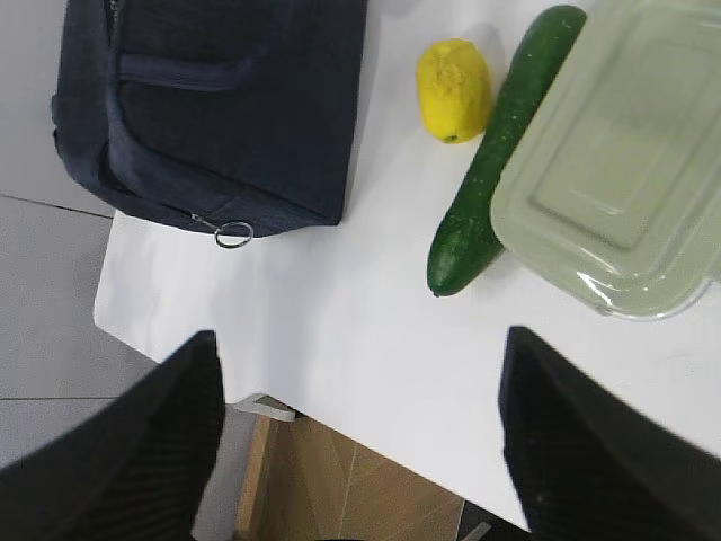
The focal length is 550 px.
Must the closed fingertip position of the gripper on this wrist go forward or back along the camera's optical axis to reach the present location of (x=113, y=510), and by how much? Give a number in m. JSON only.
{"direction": "back", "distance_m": 0.052}

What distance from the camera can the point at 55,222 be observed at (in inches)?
45.10

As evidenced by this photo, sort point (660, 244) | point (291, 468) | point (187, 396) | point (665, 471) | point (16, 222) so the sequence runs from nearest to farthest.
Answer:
point (665, 471) < point (187, 396) < point (660, 244) < point (16, 222) < point (291, 468)

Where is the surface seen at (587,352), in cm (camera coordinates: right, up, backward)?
(11.3, -5.1, -28.1)

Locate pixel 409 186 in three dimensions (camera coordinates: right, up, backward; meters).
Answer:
(0.033, 0.046, -0.392)

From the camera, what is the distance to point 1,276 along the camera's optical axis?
1.11 meters

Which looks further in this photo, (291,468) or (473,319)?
(291,468)

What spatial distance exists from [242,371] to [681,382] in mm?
361

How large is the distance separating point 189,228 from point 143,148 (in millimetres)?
110

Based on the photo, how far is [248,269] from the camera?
52.6 centimetres

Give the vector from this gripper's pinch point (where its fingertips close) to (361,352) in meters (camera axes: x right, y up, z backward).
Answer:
(0.000, -0.048, -0.276)

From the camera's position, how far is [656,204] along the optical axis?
8.38 inches

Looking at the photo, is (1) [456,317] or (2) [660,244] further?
(1) [456,317]

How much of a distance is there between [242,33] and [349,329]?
21.5 centimetres

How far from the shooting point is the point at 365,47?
18.08 inches

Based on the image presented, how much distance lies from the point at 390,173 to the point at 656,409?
232mm

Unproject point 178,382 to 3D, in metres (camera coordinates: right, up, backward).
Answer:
(-0.031, -0.022, -0.093)

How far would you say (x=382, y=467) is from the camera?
1.31m

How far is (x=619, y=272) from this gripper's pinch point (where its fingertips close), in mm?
141

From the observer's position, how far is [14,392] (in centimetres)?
118.7

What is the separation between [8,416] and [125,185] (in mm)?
1092

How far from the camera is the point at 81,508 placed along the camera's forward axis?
61mm

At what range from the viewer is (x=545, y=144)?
0.829 ft

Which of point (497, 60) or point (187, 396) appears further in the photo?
point (497, 60)

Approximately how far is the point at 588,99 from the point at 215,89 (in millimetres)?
203

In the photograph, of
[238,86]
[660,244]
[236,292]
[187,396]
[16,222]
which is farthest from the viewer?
[16,222]

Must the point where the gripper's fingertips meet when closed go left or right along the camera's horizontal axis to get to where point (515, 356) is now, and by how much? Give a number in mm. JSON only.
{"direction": "right", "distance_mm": 30}
